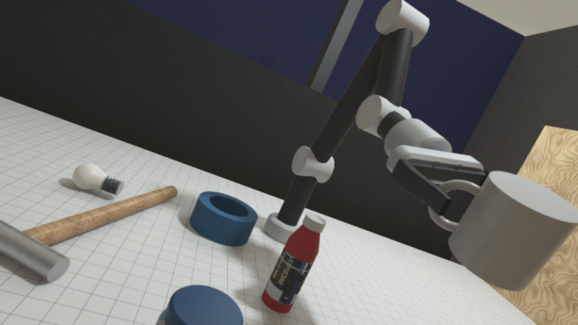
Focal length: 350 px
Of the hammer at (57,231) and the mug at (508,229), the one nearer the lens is the mug.
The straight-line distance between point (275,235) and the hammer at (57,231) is 38.2 cm.
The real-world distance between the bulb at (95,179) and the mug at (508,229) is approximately 55.3 cm.
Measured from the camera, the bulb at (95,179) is 54.4 cm away.
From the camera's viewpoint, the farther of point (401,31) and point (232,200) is point (232,200).
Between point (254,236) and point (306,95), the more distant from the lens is point (306,95).
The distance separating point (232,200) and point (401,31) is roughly 41.7 cm.
